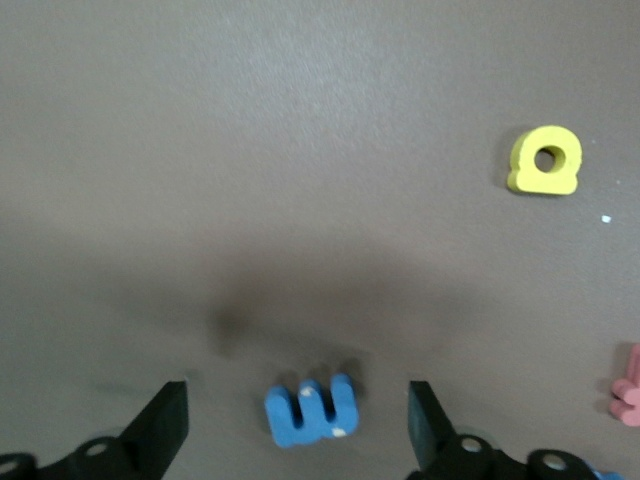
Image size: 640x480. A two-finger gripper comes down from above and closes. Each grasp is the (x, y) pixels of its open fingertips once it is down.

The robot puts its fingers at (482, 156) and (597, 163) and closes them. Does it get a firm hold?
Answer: Yes

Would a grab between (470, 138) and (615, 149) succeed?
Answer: Yes

